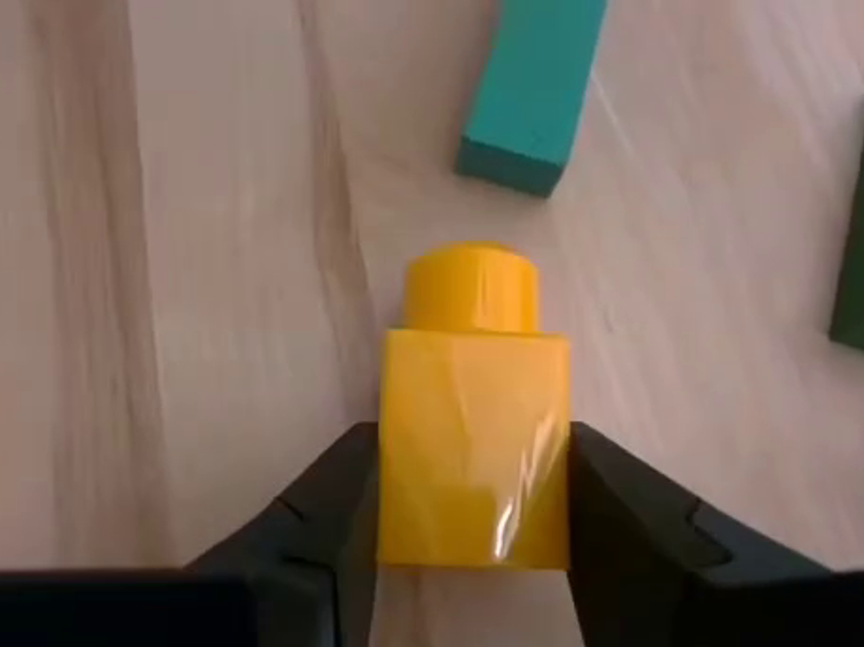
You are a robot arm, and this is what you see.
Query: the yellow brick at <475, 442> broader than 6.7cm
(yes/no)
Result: no
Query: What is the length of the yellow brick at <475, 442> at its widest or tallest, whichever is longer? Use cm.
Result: 5.4cm
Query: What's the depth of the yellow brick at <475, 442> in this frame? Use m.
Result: 0.095m
